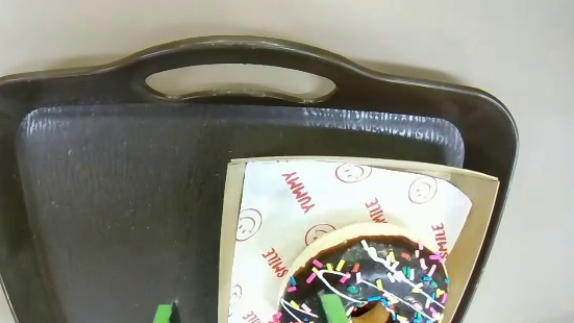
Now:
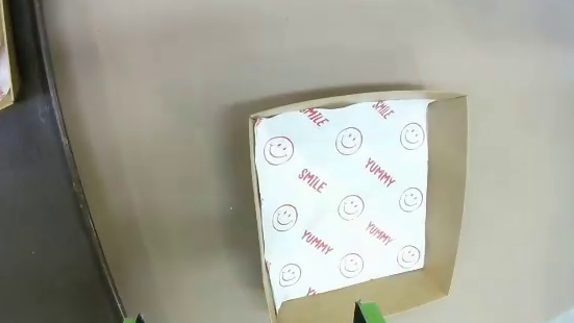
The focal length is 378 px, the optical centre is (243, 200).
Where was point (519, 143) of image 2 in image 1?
out of view
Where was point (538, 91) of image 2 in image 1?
out of view
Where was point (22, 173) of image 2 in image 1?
out of view
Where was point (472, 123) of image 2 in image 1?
out of view
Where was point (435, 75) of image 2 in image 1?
out of view
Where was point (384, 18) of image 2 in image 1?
out of view
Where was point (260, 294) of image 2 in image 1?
out of view
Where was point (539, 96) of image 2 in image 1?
out of view
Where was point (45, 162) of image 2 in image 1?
out of view
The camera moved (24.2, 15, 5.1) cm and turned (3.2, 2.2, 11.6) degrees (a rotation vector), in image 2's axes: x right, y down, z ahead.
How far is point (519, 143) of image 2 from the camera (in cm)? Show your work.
Match in image 1: out of view, so can't triangulate
Depth by eye ≈ 23.4 cm
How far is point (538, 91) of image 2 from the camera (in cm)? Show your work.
Match in image 1: out of view, so can't triangulate
Depth by eye ≈ 22.1 cm
